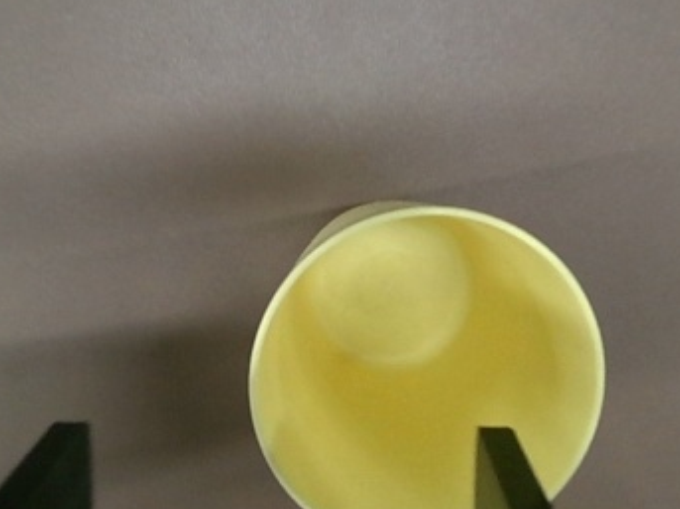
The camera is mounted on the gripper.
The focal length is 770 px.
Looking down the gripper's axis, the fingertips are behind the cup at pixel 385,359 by 9 centimetres.
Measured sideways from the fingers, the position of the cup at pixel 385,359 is 3 centimetres to the right.
